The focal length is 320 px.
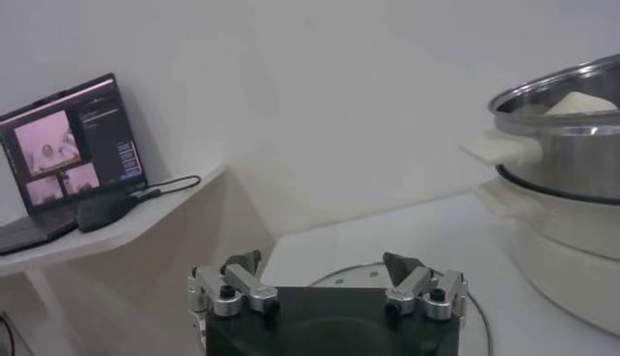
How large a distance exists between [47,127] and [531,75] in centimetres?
102.8

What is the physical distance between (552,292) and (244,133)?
58.6 centimetres

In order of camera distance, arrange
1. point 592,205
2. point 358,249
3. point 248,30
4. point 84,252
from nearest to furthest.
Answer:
1. point 592,205
2. point 84,252
3. point 358,249
4. point 248,30

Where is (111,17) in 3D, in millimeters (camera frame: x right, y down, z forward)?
(-423, -342, 668)

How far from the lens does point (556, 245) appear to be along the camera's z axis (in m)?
0.316

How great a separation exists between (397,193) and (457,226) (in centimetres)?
15.6

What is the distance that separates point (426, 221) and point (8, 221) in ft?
3.425

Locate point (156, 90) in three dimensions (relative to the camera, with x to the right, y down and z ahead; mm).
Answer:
(-342, -196, 699)

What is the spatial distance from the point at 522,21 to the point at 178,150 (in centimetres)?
73.8

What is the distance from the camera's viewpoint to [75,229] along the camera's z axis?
511 mm

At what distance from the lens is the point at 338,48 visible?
0.623 meters

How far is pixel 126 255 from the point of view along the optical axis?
841 mm

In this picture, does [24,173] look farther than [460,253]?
Yes

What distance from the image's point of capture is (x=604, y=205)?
0.824 feet

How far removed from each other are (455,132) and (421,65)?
0.487 ft

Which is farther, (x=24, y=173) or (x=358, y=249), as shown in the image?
(x=24, y=173)

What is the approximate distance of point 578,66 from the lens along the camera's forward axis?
0.403 meters

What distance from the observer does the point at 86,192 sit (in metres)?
0.731

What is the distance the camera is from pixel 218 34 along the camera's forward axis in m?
0.647

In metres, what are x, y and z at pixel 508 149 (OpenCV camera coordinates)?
(0.185, -0.028, 0.298)

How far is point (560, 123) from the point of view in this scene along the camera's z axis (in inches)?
10.19

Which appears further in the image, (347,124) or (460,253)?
(347,124)

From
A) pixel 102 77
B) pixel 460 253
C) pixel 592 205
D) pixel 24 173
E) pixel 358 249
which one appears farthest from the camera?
pixel 24 173
